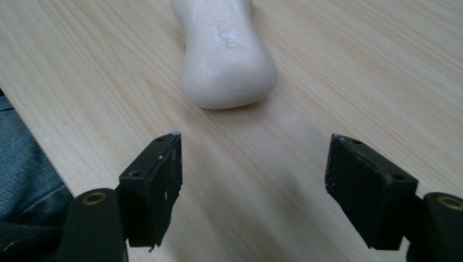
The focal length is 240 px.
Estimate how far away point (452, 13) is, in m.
0.17
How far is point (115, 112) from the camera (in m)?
0.14
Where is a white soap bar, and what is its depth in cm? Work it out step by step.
Pixel: (228, 70)
Endpoints: (184, 56), (264, 46)
Apparent size = sqrt((264 - 184)^2 + (56 - 46)^2) = 81 px
Real size: about 4.1 cm
Depth = focal length * real size / apparent size = 240 * 4.1 / 81 = 12.1 cm
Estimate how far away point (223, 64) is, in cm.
11.6
